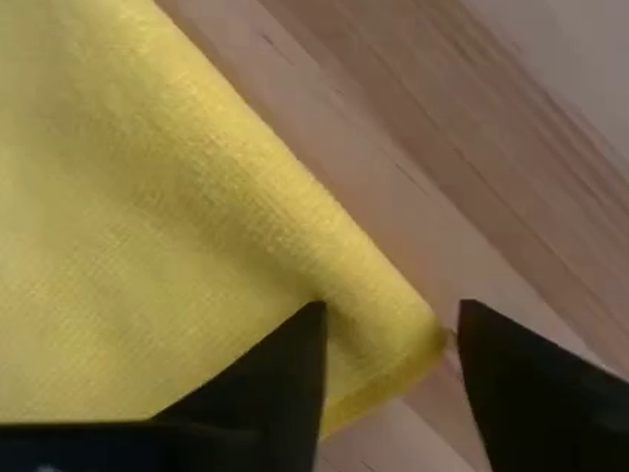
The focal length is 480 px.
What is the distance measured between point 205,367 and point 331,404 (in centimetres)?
3.4

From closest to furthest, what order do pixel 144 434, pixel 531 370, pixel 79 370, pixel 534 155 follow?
pixel 144 434 → pixel 531 370 → pixel 534 155 → pixel 79 370

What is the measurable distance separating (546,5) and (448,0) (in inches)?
0.85

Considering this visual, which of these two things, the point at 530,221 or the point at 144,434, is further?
the point at 530,221

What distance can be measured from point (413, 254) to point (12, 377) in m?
0.114

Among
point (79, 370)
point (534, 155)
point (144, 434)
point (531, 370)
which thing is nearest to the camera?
point (144, 434)

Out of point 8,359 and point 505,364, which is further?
point 8,359

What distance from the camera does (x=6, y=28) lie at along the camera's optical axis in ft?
0.380

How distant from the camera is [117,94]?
0.112m

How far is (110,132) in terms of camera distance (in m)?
0.115

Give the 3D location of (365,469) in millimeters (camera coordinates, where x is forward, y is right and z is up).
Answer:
(132, 14, -65)

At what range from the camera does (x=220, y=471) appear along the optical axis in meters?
0.044

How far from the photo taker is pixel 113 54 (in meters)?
0.109

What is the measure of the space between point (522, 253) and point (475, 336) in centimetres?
3.4

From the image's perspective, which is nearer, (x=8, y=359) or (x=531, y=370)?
(x=531, y=370)

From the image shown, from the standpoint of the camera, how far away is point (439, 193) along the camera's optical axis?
11.4cm

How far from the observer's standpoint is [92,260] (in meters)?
0.126

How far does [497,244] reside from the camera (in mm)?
115

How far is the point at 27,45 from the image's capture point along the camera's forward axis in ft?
0.379

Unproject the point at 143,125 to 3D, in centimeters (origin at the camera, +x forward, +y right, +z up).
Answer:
(11.2, -3.8, 2.5)

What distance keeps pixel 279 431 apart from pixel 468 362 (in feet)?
0.157

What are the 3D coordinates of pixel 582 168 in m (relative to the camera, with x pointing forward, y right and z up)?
(0.108, 0.063, 0.016)

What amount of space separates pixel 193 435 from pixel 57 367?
0.374 ft
